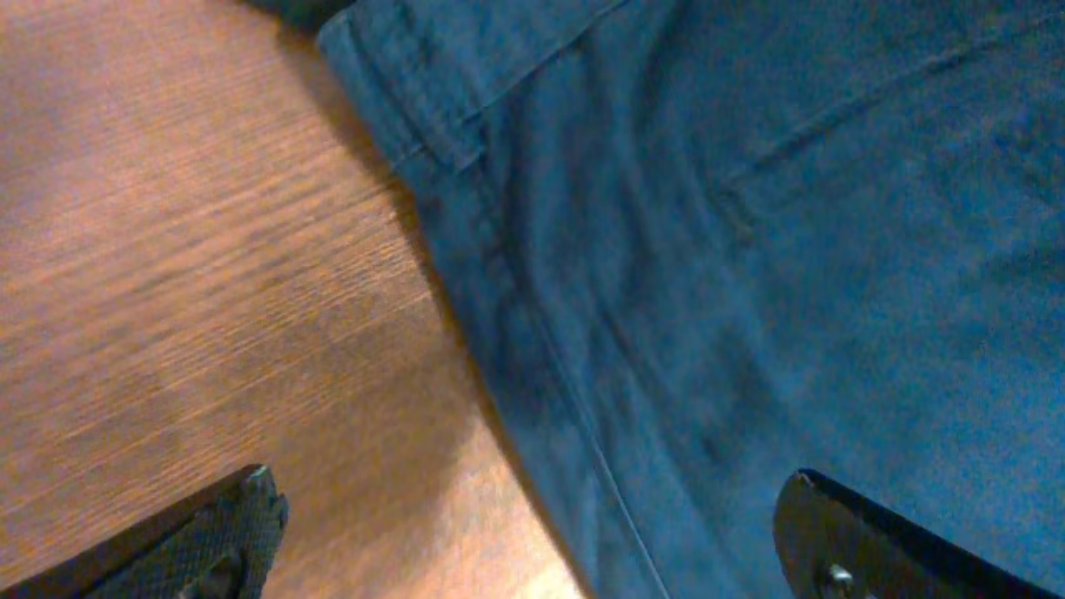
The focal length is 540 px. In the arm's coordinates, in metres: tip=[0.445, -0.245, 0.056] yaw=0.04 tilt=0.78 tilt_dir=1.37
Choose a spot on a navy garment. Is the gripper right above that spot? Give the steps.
Navy garment: pixel (738, 185)
Spot straight below the gripper: (476, 489)
Gap right in the image ≈ 0.058 m
Gap up in the image ≈ 0.075 m
Image right, in the arm's axes = (cos(yaw), sin(yaw)) = (cos(0.04), sin(0.04)) = (0.999, 0.040)
Image up, in the arm's axes = (-sin(yaw), cos(yaw)) = (-0.040, 0.999)
Move = gap right × image right + gap up × image up = 0.058 × (0.999, 0.040) + 0.075 × (-0.040, 0.999) = (0.055, 0.077) m
New position = tip + move = (0.445, -0.245) + (0.055, 0.077) = (0.500, -0.168) m
Distance to move = √(0.055² + 0.077²) = 0.095 m
Lined up (within 0.02 m)? 0.095 ≥ 0.02, so no
